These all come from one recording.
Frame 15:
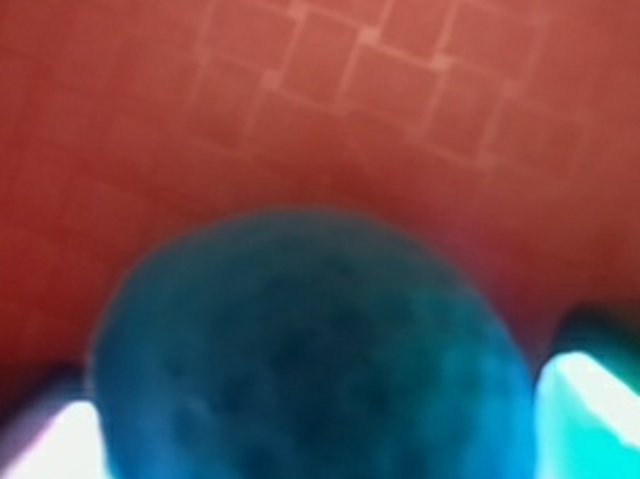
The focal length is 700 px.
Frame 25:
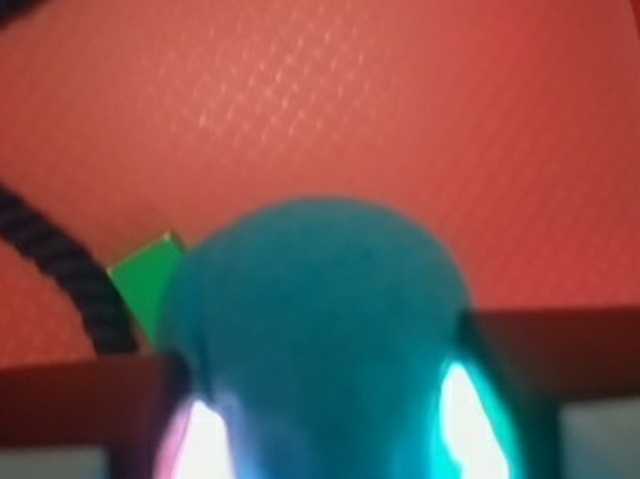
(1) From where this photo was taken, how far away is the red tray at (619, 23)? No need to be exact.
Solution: 0.29 m
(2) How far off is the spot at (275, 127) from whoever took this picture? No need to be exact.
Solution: 0.28 m
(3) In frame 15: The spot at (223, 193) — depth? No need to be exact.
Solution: 0.08 m
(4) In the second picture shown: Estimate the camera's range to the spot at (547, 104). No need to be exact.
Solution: 0.29 m
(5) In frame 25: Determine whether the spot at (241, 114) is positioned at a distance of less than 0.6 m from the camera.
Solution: yes
